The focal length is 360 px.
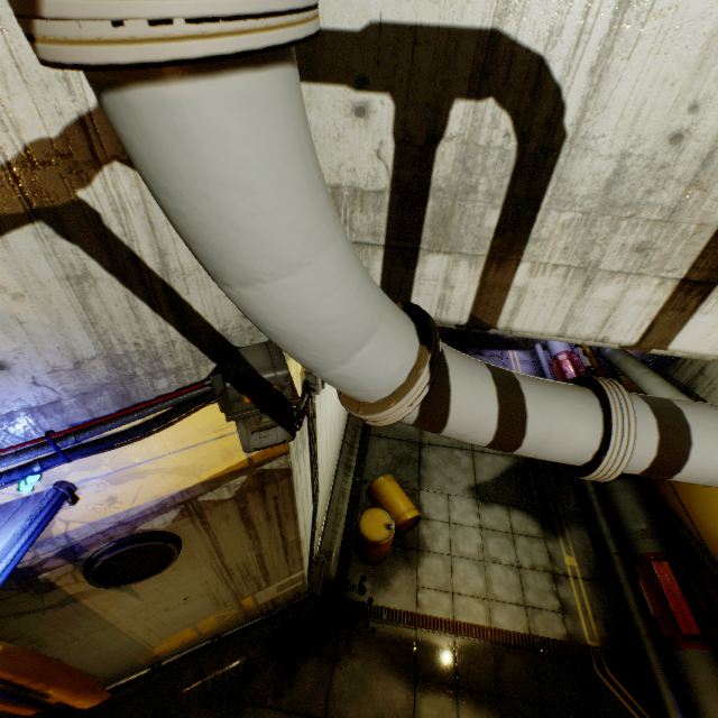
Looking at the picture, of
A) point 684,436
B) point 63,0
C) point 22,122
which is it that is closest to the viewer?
point 63,0

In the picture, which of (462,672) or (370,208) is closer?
(370,208)

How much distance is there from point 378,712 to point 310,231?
821 cm

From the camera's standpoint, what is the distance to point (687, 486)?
8.33 meters

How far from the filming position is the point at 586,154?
5.41ft

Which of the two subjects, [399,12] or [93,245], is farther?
[93,245]

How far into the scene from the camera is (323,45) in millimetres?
1539

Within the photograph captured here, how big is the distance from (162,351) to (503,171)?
90.8 inches

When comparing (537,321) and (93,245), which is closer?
(93,245)

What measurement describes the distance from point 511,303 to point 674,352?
1190 mm

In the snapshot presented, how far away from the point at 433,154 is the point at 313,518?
568 cm

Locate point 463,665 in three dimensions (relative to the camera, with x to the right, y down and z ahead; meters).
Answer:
(1.95, 5.71, 6.68)

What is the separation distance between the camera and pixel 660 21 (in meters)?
1.35

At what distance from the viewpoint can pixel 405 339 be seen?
1.60 metres

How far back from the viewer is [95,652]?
4.48m

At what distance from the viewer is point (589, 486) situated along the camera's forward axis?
9328 mm

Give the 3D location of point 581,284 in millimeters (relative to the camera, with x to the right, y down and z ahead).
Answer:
(1267, -425, 2043)

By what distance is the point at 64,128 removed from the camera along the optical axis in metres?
1.58

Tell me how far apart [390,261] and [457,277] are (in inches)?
15.9

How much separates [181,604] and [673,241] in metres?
6.20

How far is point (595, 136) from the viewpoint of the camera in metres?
1.60

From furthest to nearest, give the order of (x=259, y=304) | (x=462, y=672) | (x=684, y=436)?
(x=462, y=672)
(x=684, y=436)
(x=259, y=304)

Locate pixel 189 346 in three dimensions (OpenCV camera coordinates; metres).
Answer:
(-1.18, -0.09, 2.49)
